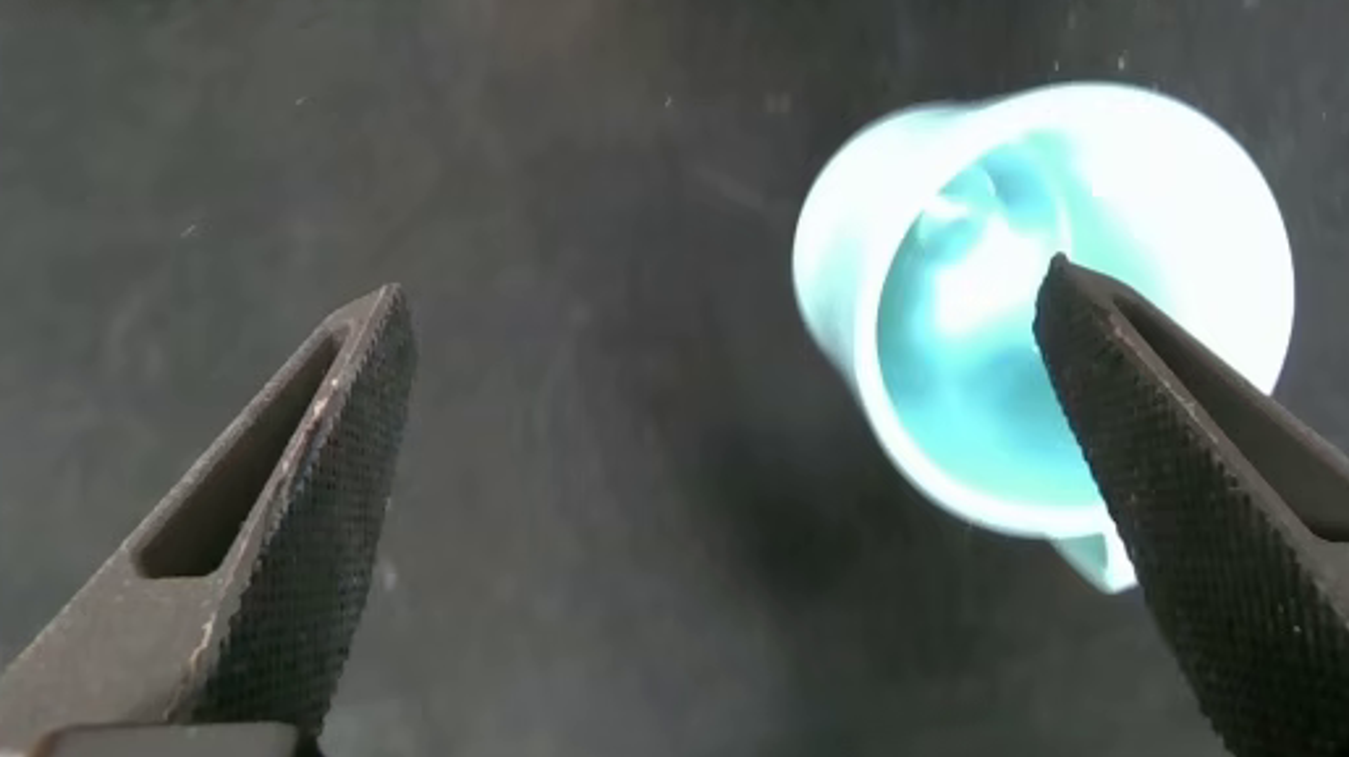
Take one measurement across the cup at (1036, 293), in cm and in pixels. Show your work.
True size: about 7.7 cm
Opposite edges: (907, 476), (1174, 100)
Size in pixels = sqrt((1174 - 907)^2 + (476 - 100)^2) = 461 px
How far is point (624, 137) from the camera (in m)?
0.225
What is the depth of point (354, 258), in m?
0.230
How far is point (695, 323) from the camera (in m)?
0.239
